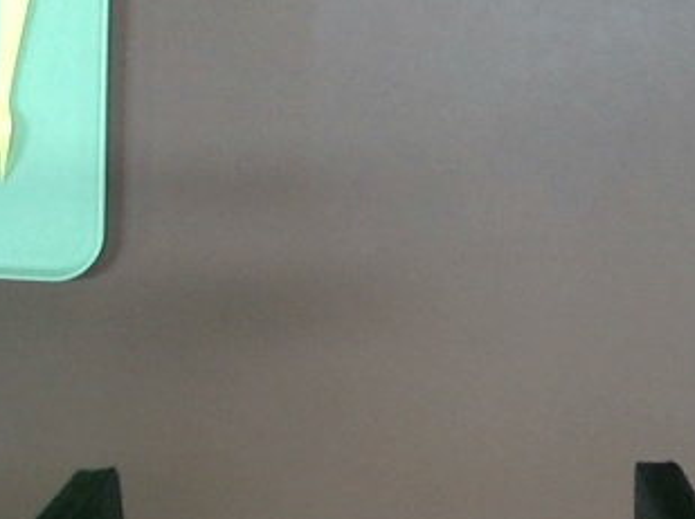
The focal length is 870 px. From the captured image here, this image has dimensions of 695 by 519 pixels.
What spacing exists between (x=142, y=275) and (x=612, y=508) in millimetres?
387

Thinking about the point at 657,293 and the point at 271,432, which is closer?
the point at 657,293

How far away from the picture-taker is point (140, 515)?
68.4 centimetres

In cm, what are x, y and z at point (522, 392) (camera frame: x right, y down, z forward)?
(12.9, 9.7, 64.3)

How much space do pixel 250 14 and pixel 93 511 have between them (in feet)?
1.641

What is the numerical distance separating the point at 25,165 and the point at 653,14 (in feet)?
1.484

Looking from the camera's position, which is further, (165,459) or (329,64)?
(165,459)

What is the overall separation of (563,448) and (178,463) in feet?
0.929

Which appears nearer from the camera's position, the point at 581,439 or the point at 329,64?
the point at 329,64

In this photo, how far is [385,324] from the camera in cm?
64.0

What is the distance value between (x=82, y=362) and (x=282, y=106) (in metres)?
0.237

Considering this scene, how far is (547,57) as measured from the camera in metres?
0.590

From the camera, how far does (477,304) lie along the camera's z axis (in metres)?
0.632

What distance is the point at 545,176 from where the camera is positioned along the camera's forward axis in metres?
0.608

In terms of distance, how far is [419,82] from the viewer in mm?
601

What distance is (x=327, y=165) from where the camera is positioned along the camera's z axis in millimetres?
618

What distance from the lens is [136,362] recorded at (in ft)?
2.162

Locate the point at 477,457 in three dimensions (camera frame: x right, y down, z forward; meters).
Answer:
(0.098, 0.145, 0.656)

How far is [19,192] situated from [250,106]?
0.173 meters

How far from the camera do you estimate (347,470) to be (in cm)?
66.6

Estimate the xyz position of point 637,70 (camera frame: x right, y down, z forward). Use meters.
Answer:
(0.204, -0.133, 0.587)
